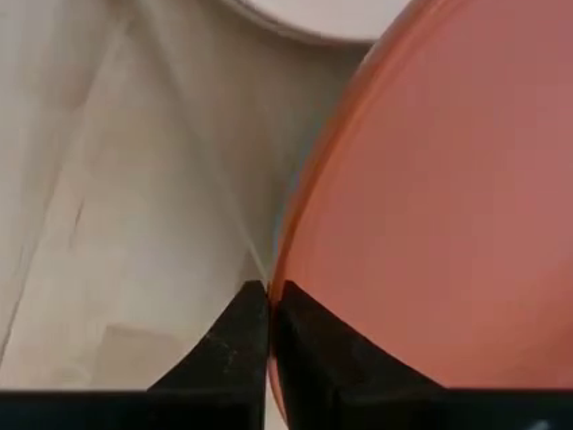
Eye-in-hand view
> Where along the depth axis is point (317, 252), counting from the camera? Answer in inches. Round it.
5 inches.
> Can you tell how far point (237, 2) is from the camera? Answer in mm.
157 millimeters.
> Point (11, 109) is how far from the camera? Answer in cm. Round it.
18 centimeters.
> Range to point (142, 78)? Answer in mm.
206 millimeters.
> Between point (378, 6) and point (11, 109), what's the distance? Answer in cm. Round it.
16 centimeters.
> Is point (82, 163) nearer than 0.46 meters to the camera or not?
Yes.
